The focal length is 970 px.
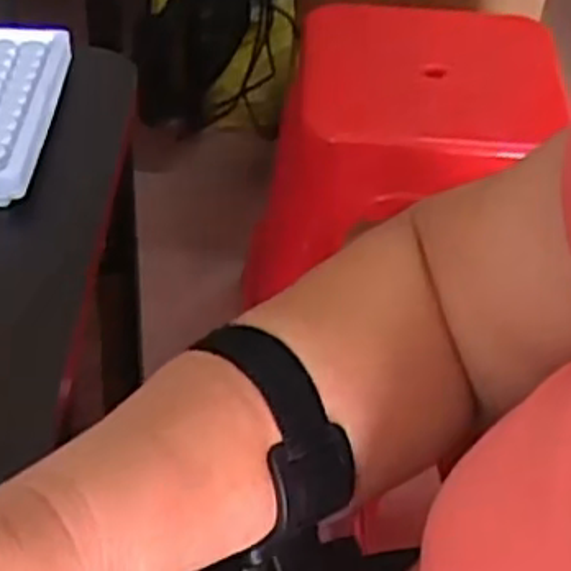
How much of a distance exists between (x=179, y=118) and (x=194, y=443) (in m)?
1.570

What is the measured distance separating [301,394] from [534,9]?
4.129ft

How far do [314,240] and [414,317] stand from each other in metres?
0.827

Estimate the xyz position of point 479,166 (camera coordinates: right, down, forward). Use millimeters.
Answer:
(199, -122, 1017)

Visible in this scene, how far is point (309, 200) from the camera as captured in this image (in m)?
1.132

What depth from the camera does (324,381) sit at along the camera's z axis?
33.3cm

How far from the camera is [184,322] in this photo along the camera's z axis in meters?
1.623

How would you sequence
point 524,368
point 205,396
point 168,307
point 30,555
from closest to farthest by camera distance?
point 30,555
point 205,396
point 524,368
point 168,307

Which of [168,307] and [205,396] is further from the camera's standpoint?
[168,307]

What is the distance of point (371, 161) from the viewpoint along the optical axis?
1.007 m

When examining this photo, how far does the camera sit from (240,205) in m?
1.696

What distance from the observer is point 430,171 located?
101.4 centimetres

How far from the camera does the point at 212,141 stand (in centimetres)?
171.0

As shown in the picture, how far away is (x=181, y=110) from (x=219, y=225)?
0.262m

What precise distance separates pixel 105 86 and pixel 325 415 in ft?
0.943

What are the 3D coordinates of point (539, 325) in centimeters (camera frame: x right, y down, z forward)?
(8.5, 1.4, 33.5)

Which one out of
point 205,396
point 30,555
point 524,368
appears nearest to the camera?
point 30,555

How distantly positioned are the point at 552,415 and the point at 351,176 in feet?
2.597

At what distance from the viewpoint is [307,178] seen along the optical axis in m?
1.097

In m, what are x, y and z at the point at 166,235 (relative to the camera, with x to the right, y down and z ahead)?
(-0.205, -0.086, 1.656)

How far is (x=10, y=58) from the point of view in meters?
0.499

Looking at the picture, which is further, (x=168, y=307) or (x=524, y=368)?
(x=168, y=307)

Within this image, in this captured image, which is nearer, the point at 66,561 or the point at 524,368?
the point at 66,561
